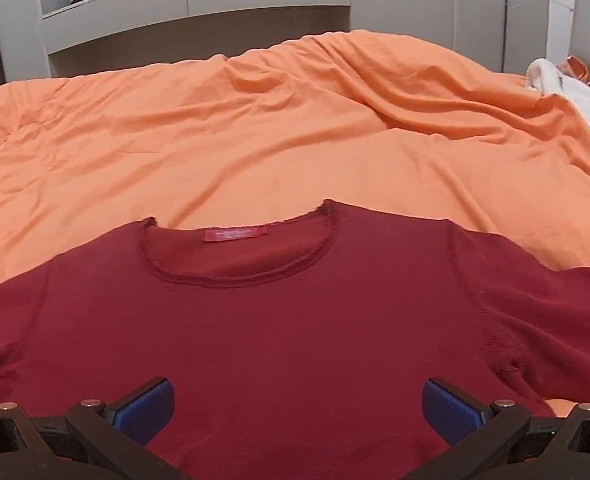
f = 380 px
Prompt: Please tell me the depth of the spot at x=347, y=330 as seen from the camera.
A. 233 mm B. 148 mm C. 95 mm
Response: A.

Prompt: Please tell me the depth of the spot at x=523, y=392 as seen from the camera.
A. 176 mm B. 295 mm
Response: A.

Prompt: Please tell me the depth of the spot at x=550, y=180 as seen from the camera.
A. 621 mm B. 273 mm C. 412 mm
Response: C.

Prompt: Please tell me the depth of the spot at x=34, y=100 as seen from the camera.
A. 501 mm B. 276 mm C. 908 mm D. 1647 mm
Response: C.

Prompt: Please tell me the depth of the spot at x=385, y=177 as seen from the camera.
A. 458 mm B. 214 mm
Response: A.

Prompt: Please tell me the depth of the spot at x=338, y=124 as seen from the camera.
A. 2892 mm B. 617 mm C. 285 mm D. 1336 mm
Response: B.

